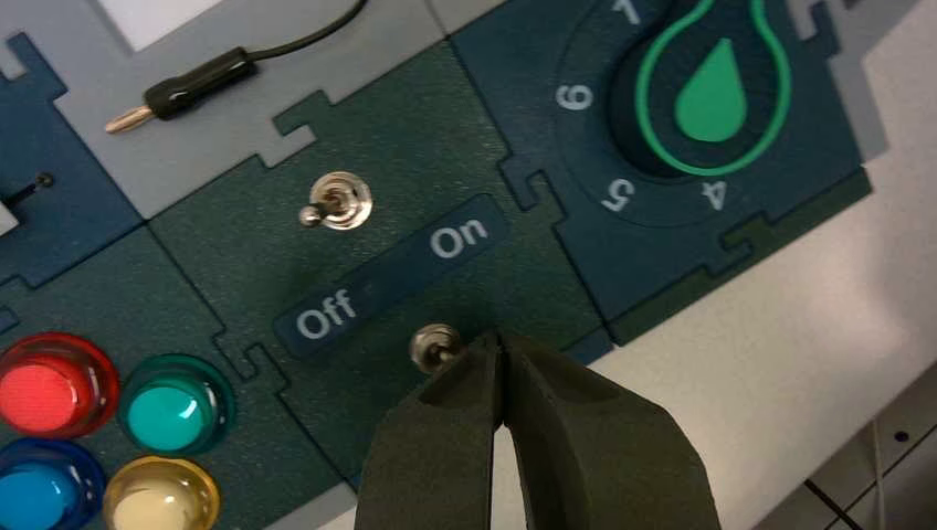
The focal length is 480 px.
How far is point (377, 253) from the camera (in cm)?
13.8
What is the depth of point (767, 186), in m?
0.147
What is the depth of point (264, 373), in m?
0.142
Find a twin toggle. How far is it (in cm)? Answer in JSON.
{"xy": [334, 201], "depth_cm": 13.3}
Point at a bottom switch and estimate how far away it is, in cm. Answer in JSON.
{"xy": [434, 346], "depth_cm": 14.5}
